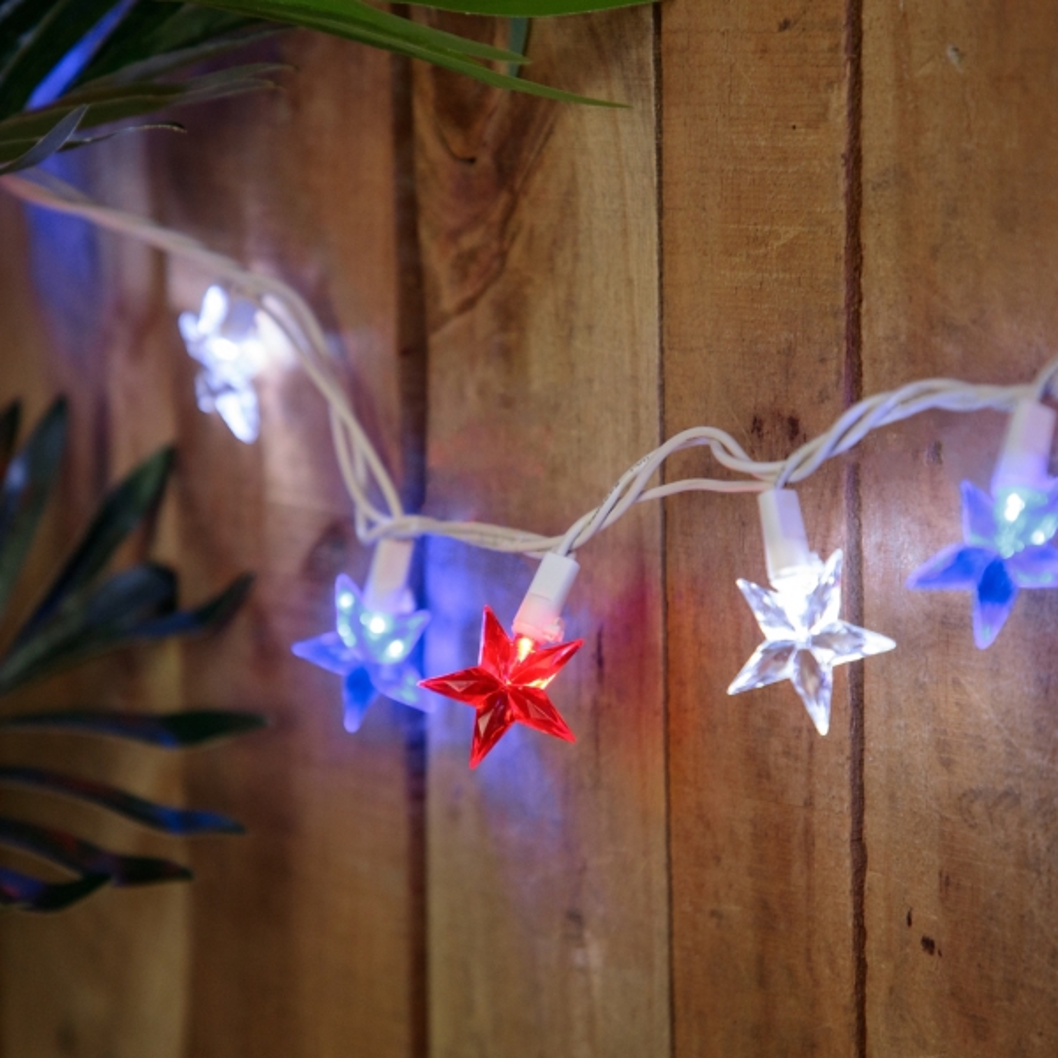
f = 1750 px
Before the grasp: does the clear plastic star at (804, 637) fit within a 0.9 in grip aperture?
No.

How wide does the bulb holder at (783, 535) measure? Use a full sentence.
To fit around the bulb holder at (783, 535), the fingers should spread 0.4 in.

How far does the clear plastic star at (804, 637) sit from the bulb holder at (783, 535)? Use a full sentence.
Measured point to point, the bulb holder at (783, 535) and the clear plastic star at (804, 637) are 1.0 in apart.

